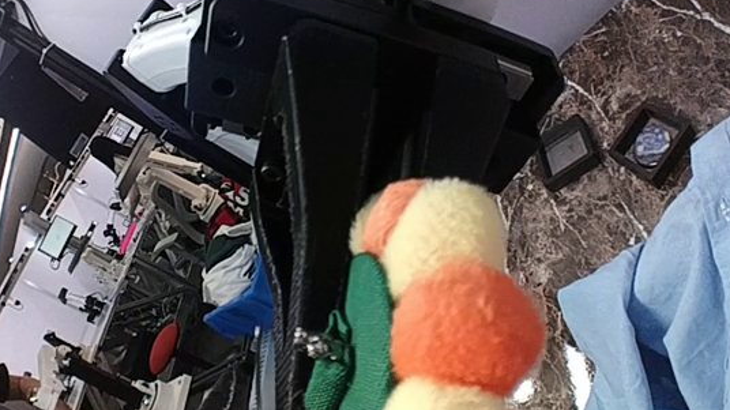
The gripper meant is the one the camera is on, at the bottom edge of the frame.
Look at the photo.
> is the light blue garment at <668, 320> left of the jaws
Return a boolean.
False
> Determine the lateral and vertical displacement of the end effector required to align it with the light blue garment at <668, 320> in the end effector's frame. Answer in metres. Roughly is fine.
Move the gripper 0.24 m right and 0.11 m down.
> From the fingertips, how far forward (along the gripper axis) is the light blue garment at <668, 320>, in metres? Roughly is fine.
Close to 0.10 m.
